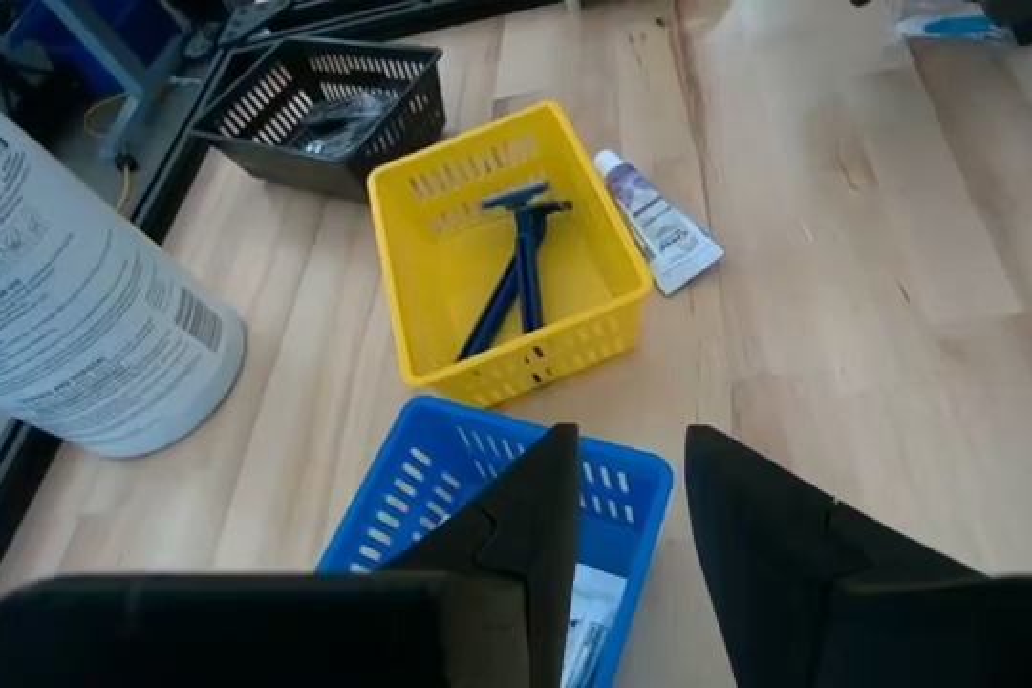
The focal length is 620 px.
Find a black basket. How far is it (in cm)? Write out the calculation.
Pixel: (312, 69)
Edge pixels: (206, 109), (442, 128)
Span in the image = sqrt((442 - 206)^2 + (128 - 109)^2) = 237 px
Real span: about 16.6 cm
Distance = focal length * real span / span in the image = 620 * 16.6 / 237 = 43.4 cm
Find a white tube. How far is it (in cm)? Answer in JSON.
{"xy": [681, 251], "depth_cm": 32.5}
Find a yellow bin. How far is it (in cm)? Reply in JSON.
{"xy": [444, 239], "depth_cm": 37.4}
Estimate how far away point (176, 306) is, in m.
0.319
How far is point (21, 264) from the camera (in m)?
0.251
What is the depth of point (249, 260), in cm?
41.5
